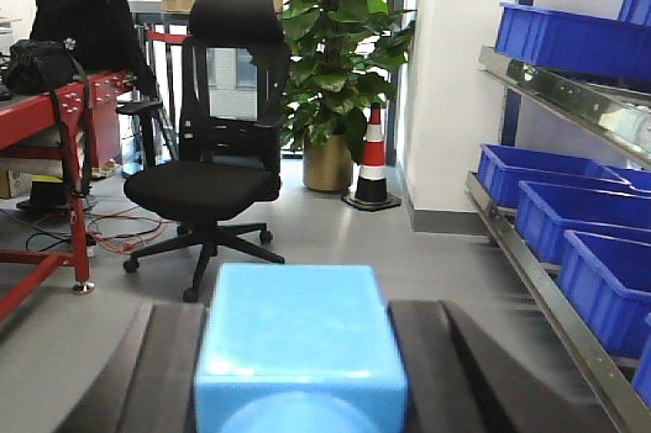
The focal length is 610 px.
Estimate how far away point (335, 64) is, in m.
2.95
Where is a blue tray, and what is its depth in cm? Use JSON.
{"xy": [599, 284], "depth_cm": 139.7}
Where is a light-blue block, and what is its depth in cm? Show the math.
Pixel: (300, 379)
Edges: (195, 380), (405, 380)
Size in the image = 405 - 195 = 210 px
Actual size ~ 2.9 cm
Depth = focal length * actual size / size in the image = 610 * 2.9 / 210 = 8.4 cm
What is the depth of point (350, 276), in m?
0.11
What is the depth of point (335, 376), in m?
0.08
